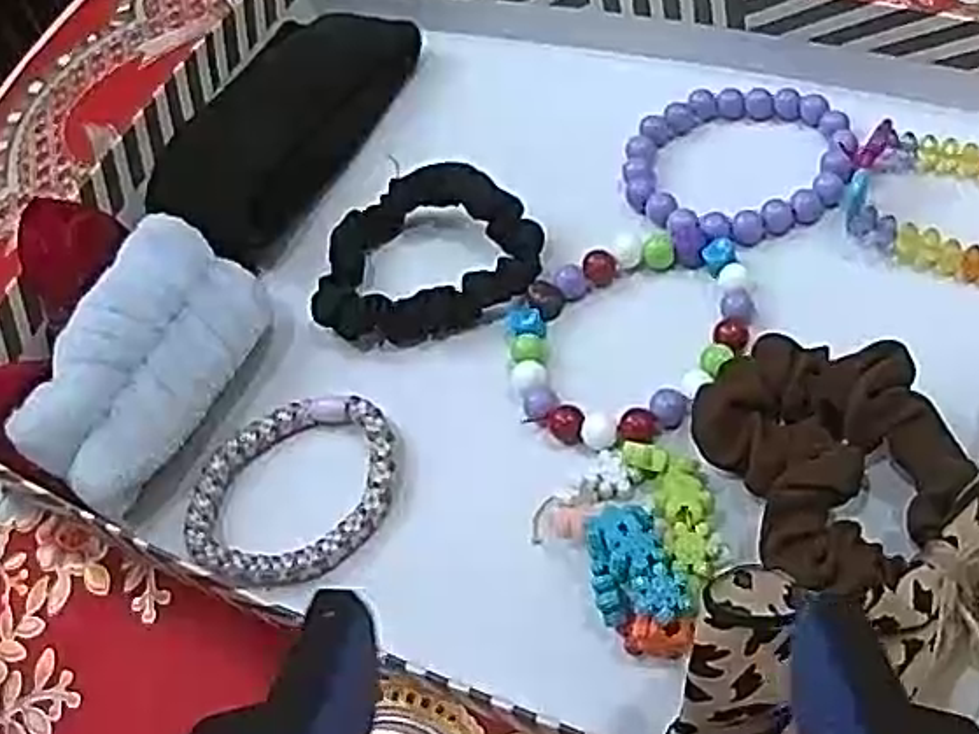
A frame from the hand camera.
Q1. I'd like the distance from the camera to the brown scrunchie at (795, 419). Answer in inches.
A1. I'd say 10.2in.

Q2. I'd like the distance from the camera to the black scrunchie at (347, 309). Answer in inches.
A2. I'd say 12.1in.

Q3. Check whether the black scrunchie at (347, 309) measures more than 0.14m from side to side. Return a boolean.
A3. false

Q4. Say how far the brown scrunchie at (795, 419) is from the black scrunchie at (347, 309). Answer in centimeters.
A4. Roughly 13.1cm in a straight line.

